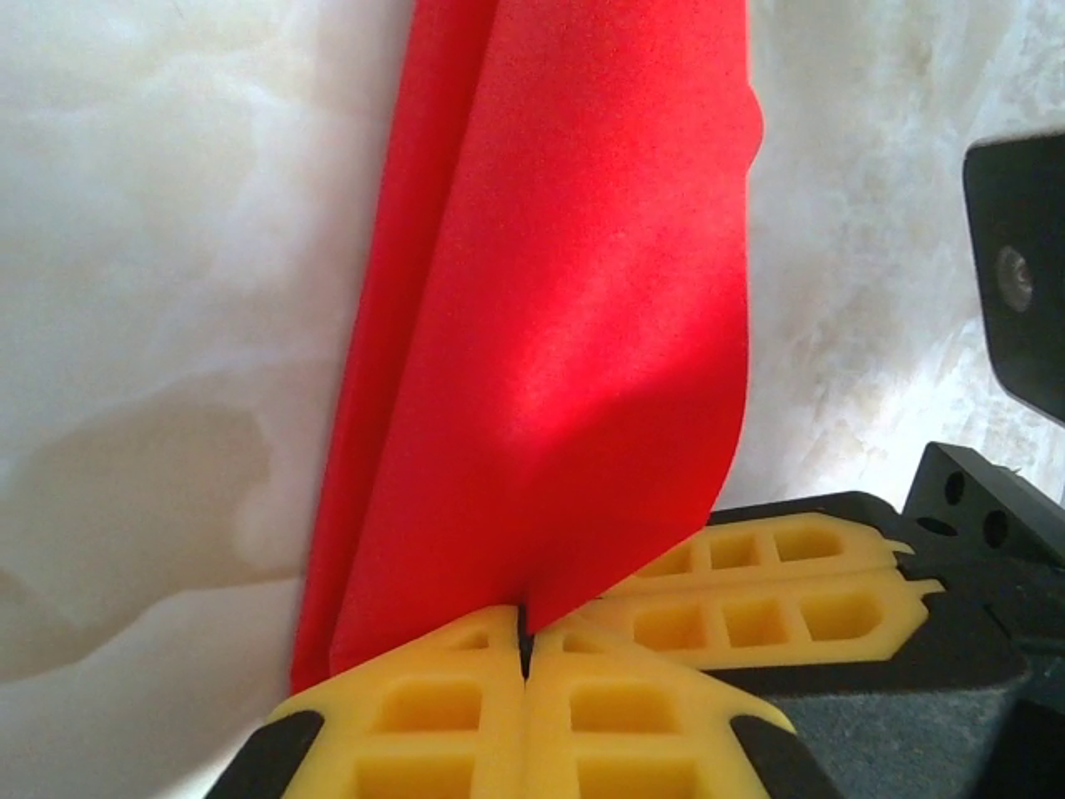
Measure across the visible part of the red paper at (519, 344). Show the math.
True span ≈ 5.2 cm
Endpoints: (360, 315), (745, 386)
Span in pixels = sqrt((745 - 360)^2 + (386 - 315)^2) = 391 px
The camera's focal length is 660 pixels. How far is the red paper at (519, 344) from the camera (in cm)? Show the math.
Distance = focal length * true span / span in pixels = 660 * 5.2 / 391 = 8.8 cm
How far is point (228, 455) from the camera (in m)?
0.078
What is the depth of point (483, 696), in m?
0.068
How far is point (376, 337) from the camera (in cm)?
8.4
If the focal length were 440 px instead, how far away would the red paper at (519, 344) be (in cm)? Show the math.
Distance = focal length * true span / span in pixels = 440 * 5.2 / 391 = 5.9 cm
